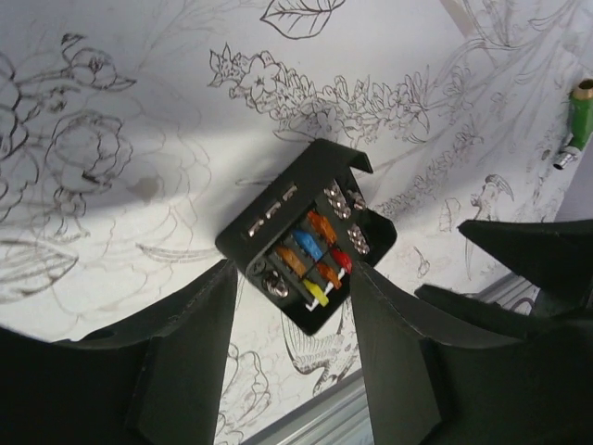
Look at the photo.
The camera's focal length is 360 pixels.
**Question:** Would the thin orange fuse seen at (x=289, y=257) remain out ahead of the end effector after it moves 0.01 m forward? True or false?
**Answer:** true

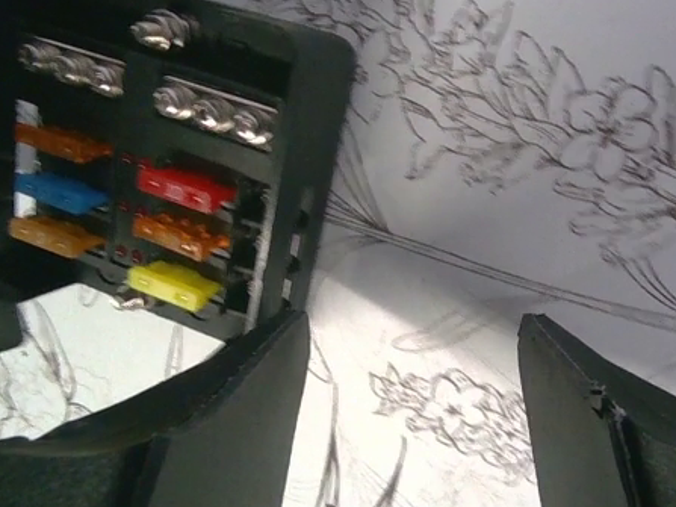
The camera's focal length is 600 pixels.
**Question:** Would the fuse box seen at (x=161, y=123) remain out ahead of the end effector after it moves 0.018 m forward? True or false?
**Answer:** true

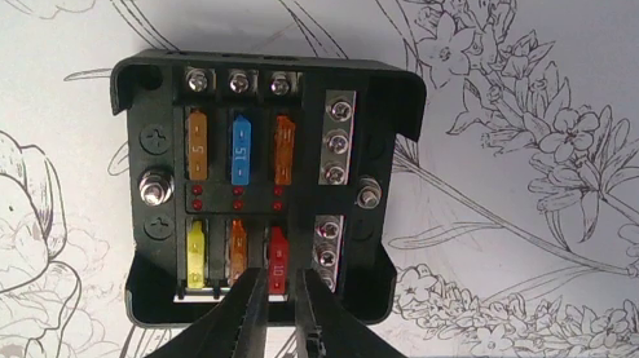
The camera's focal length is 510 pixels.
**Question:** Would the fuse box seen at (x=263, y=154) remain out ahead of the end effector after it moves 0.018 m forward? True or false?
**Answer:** true

